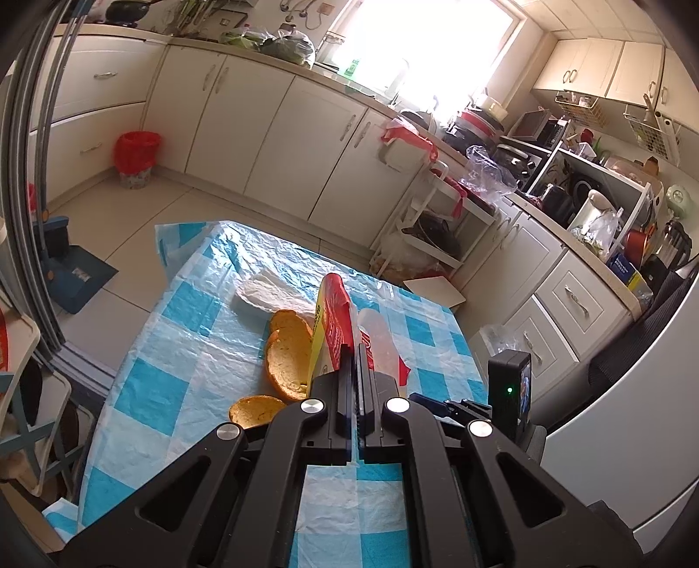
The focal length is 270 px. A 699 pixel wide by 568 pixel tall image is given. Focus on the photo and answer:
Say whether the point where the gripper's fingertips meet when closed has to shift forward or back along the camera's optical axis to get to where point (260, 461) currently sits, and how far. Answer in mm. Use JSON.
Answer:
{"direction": "back", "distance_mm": 77}

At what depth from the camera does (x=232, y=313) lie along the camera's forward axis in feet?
0.936

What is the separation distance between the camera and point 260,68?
88.1 centimetres

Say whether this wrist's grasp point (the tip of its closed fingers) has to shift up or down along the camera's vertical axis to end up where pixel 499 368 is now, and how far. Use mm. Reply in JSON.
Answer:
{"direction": "down", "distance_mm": 34}

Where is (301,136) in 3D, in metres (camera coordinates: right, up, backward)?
(-0.216, 0.685, -1.108)

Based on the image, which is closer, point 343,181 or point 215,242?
point 215,242

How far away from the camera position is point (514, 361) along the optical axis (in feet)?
0.604

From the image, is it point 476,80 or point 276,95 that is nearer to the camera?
point 276,95

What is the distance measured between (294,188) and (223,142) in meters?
0.445

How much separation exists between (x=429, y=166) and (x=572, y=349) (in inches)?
38.15

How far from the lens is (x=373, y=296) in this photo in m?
0.456

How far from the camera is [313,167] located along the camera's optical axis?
120.5 cm

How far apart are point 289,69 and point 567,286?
1409mm

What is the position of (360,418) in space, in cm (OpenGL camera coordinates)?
(0.4, -4.2, -7.7)

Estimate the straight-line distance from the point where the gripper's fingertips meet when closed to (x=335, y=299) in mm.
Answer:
31

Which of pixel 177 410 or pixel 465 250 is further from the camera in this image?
pixel 465 250

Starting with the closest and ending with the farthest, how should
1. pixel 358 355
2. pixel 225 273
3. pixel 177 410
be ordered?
1. pixel 358 355
2. pixel 177 410
3. pixel 225 273

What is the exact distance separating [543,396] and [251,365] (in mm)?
885

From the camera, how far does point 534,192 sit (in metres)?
1.117

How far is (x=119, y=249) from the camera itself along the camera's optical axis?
708 millimetres

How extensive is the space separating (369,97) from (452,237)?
794 millimetres

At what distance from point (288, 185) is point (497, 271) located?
106.0 centimetres

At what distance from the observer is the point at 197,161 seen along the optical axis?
112.8cm

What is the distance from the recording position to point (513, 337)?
0.836 metres

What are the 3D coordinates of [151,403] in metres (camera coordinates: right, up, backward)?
(-0.162, -0.099, -0.162)

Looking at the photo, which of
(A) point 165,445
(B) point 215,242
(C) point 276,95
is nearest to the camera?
(A) point 165,445

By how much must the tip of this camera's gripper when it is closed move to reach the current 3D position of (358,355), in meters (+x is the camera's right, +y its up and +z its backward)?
(0.004, 0.005, 0.022)
